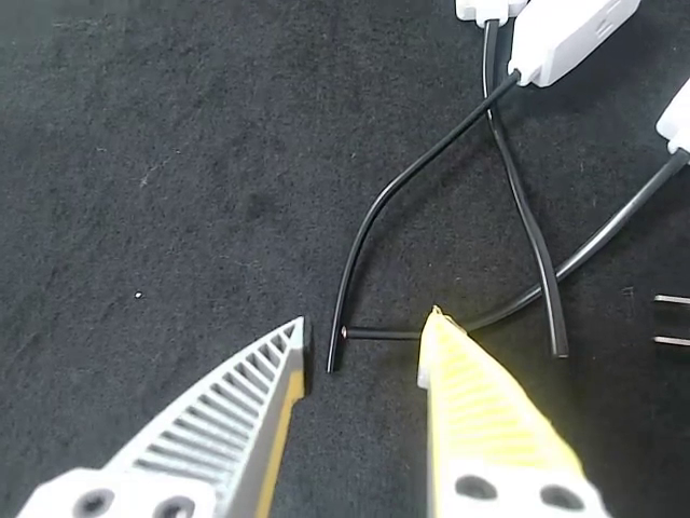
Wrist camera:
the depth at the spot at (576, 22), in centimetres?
around 16.5 centimetres
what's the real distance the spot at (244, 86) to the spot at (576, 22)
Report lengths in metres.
around 0.130 metres
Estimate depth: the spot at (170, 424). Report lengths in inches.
around 3.6 inches
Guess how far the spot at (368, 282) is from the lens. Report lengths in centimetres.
around 18.1 centimetres
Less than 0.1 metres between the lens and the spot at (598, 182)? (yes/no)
no
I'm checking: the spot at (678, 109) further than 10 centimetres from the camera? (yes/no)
yes
